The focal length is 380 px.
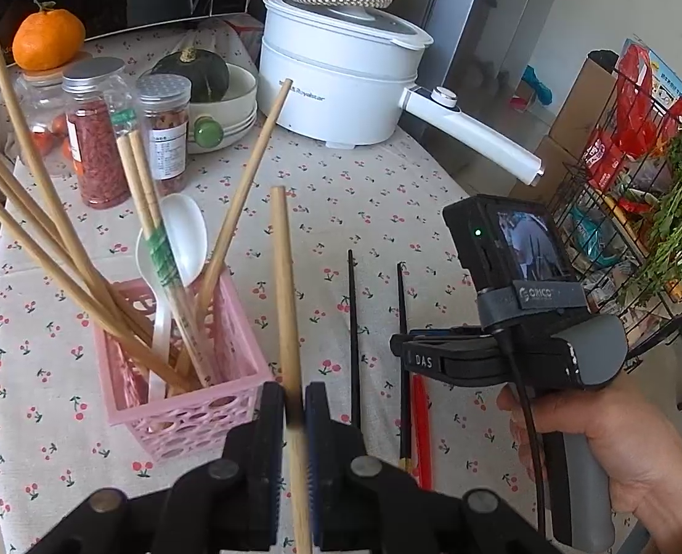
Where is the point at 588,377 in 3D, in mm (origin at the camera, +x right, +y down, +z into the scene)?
(110, 41, 137)

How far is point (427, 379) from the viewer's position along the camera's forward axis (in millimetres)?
304

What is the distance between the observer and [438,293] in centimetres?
37.7

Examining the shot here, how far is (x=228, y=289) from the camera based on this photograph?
7.46 inches

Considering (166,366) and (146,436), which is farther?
(166,366)

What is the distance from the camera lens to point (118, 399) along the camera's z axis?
0.142m

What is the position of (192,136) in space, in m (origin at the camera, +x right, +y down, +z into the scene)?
(-0.147, -0.146, 0.348)

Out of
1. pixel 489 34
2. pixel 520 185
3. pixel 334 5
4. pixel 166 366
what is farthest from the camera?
pixel 520 185

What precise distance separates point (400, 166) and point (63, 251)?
462 mm

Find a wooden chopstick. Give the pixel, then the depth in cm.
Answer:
(282, 280), 15.0 cm

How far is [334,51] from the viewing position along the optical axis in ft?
1.275

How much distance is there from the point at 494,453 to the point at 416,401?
0.277ft

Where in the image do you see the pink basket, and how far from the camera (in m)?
[185,404], 0.145 m

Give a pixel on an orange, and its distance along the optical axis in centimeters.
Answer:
(47, 40), 23.3 centimeters

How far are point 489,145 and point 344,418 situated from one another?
1.255 feet

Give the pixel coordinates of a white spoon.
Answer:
[180, 244]

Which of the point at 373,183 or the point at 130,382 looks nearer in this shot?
the point at 130,382

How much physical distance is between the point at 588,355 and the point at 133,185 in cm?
21.2

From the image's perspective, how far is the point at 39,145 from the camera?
1.054 ft

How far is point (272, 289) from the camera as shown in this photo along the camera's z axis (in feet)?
1.064

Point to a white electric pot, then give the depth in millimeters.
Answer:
[341,90], 429 millimeters

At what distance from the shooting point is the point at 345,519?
0.207 ft
